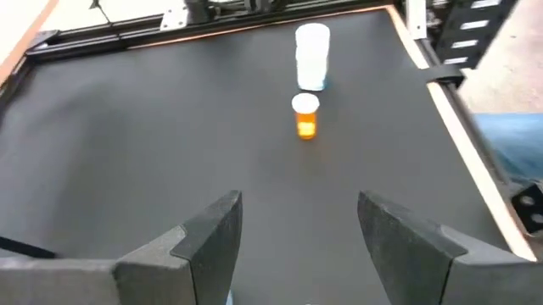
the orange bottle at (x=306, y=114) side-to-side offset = right by 2.8 cm
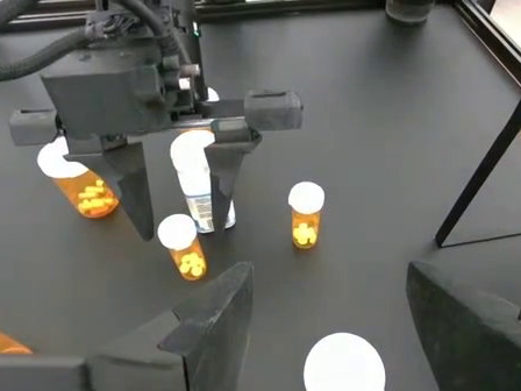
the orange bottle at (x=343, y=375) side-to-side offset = right by 1.7 cm
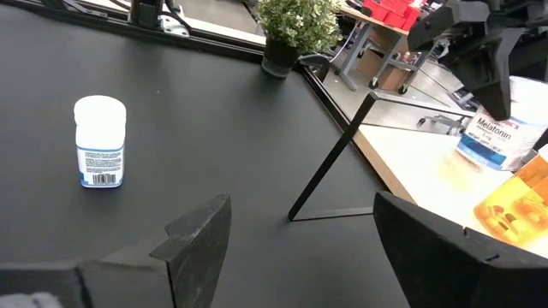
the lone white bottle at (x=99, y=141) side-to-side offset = left by 16.6 cm
